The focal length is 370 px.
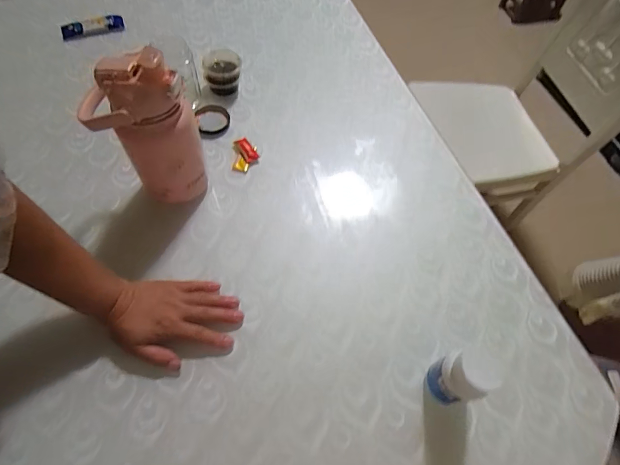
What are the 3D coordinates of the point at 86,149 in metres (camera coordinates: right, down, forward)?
(-0.376, -0.140, 0.618)

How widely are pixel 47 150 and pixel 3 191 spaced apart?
0.367 meters

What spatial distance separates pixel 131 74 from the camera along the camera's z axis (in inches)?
16.12

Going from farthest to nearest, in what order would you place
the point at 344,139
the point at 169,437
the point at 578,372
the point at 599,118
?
the point at 599,118 → the point at 344,139 → the point at 578,372 → the point at 169,437

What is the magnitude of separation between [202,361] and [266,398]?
3.62 inches

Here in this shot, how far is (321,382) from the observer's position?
462 millimetres

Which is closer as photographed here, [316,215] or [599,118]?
[316,215]

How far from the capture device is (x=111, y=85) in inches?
16.28

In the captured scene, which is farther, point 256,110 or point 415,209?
point 256,110

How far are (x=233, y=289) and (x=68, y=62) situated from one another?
594 millimetres

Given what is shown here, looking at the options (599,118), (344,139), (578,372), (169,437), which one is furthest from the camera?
(599,118)

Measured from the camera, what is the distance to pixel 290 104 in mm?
720

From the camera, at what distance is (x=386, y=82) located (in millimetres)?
757

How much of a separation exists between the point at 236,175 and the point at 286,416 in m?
0.372

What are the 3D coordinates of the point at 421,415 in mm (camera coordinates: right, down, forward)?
(134, 219, 440)

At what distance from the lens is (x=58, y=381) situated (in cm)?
43.6

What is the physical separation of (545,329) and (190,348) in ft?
1.563

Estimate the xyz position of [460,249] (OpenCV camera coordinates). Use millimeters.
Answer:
(226, 26, 551)

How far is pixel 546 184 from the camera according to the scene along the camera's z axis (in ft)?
3.982

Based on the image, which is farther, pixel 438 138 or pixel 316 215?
pixel 438 138

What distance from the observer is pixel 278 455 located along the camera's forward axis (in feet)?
1.364

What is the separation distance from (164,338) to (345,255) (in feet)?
0.876

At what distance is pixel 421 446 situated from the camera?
1.399 feet
